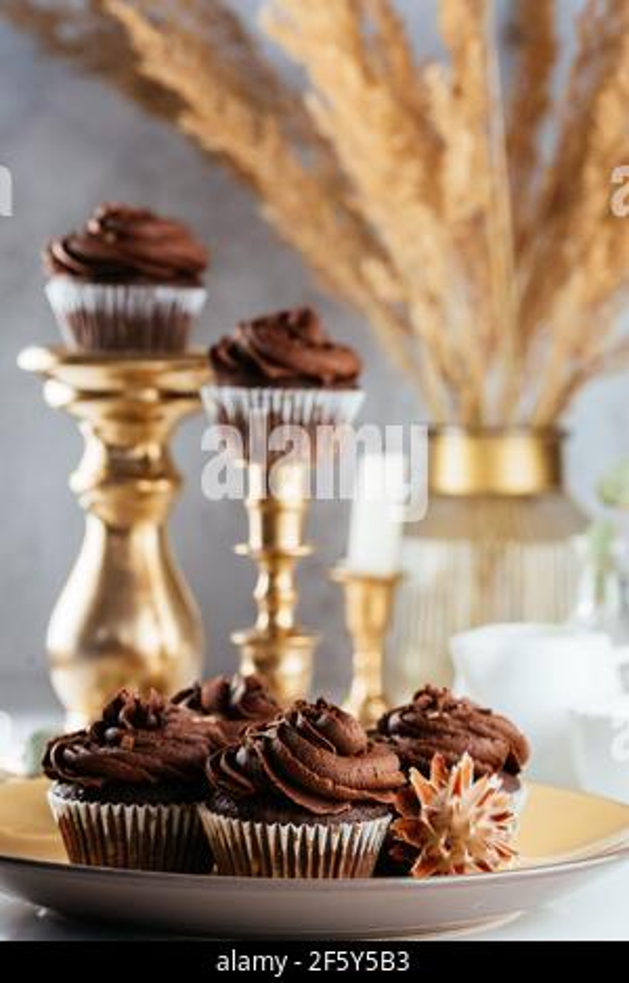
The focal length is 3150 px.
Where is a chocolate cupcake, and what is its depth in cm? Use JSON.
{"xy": [300, 797], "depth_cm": 113.3}
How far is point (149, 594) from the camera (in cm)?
158.2
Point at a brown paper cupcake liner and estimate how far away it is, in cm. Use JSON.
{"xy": [294, 847], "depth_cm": 113.4}
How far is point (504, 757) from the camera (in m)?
1.204
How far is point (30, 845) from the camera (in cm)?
123.5
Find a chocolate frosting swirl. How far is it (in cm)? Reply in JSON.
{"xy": [309, 763], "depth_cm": 113.3}
